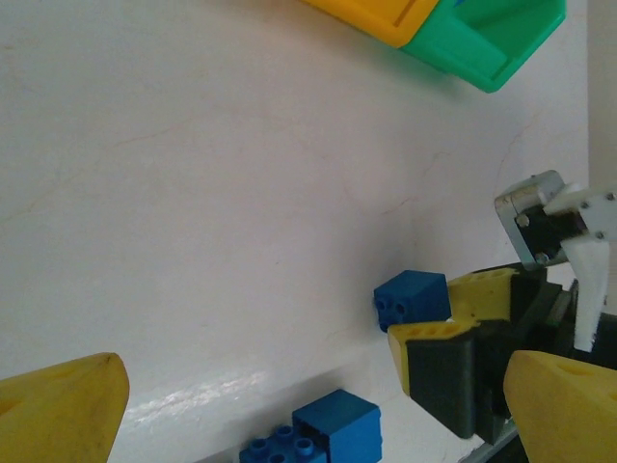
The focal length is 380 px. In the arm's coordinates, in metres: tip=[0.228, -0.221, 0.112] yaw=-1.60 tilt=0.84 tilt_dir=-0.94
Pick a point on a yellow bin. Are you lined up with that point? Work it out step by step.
Yellow bin: pixel (392, 21)
Where the gripper would land if lowered straight down: (167, 315)
Error right in the picture ~ 0.112 m
Error up in the picture ~ 0.155 m
Picture right, in the arm's axes = (cos(yaw), sin(yaw)) = (cos(-1.60), sin(-1.60)) = (-0.029, -1.000)
Picture up, in the arm's axes = (-sin(yaw), cos(yaw)) = (1.000, -0.029)
Move = error right * picture right + error up * picture up = 0.112 * (-0.029, -1.000) + 0.155 * (1.000, -0.029) = (0.152, -0.116) m
Target = tip + move = (0.228, -0.221) + (0.152, -0.116) = (0.380, -0.337) m
Distance to move = sqrt(0.152**2 + (-0.116)**2) = 0.191 m
Lined up (within 0.02 m)? 0.191 >= 0.02, so no
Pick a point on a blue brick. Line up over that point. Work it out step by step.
Blue brick: pixel (415, 298)
Where the gripper would land if lowered straight down: (167, 315)
Error right in the picture ~ 0.138 m
Error up in the picture ~ -0.004 m
Picture right, in the arm's axes = (cos(yaw), sin(yaw)) = (cos(-1.60), sin(-1.60)) = (-0.029, -1.000)
Picture up, in the arm's axes = (-sin(yaw), cos(yaw)) = (1.000, -0.029)
Move = error right * picture right + error up * picture up = 0.138 * (-0.029, -1.000) + (-0.004) * (1.000, -0.029) = (-0.008, -0.138) m
Target = tip + move = (0.228, -0.221) + (-0.008, -0.138) = (0.220, -0.359) m
Distance to move = sqrt((-0.008)**2 + (-0.138)**2) = 0.138 m
Lined up to begin with (within 0.02 m)? 0.138 >= 0.02, so no
